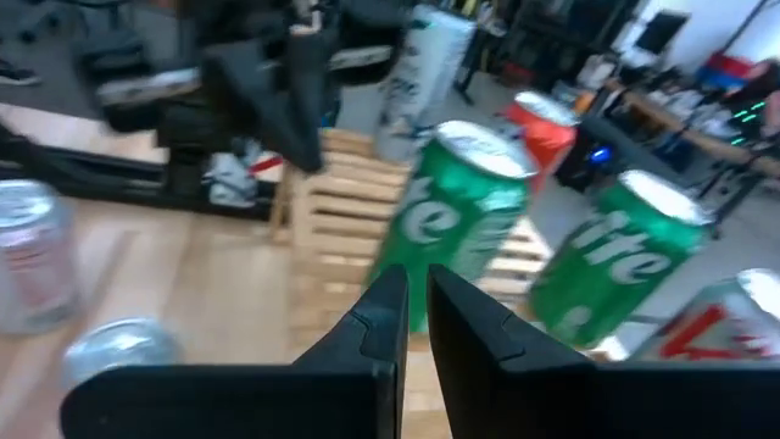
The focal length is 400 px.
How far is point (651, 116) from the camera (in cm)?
298.0
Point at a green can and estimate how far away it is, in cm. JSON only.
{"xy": [464, 200], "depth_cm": 19.2}
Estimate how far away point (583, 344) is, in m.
0.278
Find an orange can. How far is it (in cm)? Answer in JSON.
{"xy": [545, 121], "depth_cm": 31.0}
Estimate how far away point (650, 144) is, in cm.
326.6
